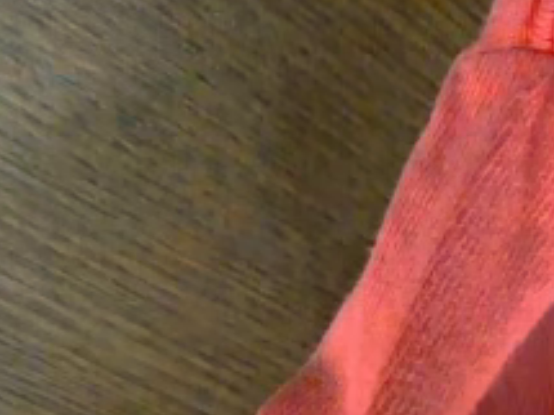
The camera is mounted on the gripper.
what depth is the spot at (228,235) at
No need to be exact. 131 mm
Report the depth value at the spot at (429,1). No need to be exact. 122 mm
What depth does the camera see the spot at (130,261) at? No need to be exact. 131 mm
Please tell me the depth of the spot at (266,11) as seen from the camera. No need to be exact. 121 mm
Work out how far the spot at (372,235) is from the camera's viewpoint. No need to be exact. 133 mm
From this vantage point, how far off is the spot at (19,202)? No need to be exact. 126 mm
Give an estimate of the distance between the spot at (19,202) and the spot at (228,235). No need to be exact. 31 mm
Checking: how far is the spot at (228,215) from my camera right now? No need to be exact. 130 mm
